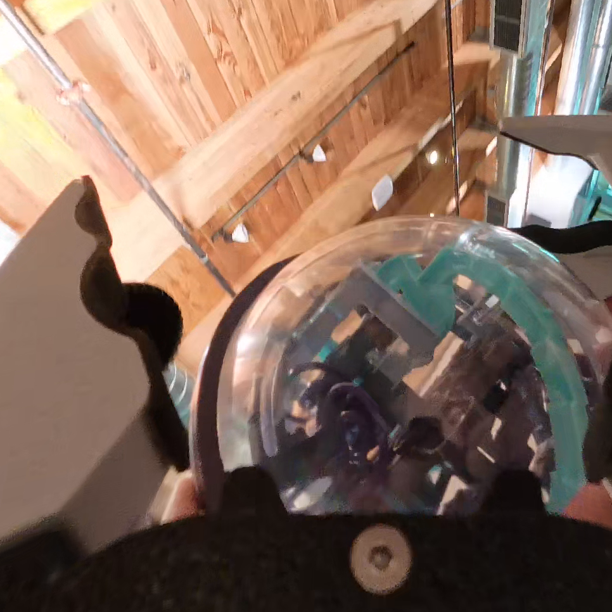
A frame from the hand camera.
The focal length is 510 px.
Q: Pick the farther one: pixel 195,154 or pixel 90,51.
A: pixel 195,154
Q: Say how far pixel 43,124 is from pixel 195,154. Answer in feet.
A: approx. 2.7 feet
Q: Which is farther out, pixel 294,153 or pixel 216,129?
A: pixel 294,153
Q: How far does pixel 260,477 lie from the point of view of this shot, in feet?
A: approx. 0.2 feet
